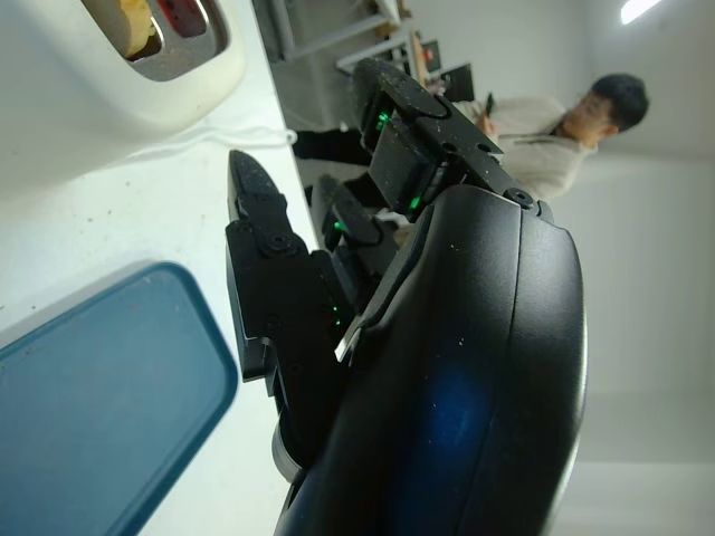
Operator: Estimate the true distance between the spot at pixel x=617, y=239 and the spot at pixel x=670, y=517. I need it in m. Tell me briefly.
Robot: I'd say 2.18 metres.
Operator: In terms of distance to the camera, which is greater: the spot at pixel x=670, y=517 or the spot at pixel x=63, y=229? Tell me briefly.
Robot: The spot at pixel x=670, y=517 lies farther out.
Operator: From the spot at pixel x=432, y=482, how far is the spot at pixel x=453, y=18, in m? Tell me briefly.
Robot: Somewhere around 3.97 metres.
